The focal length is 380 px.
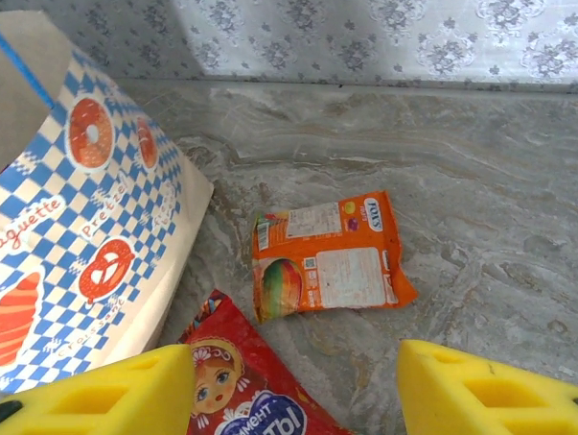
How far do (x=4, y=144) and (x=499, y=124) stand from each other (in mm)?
562

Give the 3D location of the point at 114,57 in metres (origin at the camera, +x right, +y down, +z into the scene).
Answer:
(-0.307, -0.282, 0.657)

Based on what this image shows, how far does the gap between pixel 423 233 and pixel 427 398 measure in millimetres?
345

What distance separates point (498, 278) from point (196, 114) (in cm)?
46.5

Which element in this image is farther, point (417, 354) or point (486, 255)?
point (486, 255)

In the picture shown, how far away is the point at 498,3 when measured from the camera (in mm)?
383

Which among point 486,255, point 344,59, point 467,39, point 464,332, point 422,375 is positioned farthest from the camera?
point 344,59

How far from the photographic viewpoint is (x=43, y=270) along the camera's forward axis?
0.242m

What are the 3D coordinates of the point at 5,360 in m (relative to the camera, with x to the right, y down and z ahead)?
(-0.190, 0.096, 0.250)

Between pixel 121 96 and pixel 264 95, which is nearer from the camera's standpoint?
pixel 121 96

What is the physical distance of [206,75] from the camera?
625 mm

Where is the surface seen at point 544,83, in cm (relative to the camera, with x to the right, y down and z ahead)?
(30.8, -16.1, 44.3)

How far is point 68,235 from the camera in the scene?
251 mm

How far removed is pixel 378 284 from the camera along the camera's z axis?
14.29 inches

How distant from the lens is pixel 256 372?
13.09 inches

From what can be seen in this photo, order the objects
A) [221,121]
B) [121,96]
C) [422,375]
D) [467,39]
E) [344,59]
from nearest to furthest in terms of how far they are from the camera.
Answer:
[422,375]
[121,96]
[467,39]
[344,59]
[221,121]

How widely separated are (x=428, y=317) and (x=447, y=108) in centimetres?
26.1

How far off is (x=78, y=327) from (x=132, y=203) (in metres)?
0.106

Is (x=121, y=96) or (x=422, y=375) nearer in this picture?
(x=422, y=375)

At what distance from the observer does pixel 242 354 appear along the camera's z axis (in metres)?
0.347

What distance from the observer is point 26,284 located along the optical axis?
9.25 inches

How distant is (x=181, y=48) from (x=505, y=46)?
0.453m

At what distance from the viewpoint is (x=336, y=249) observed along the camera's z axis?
381mm
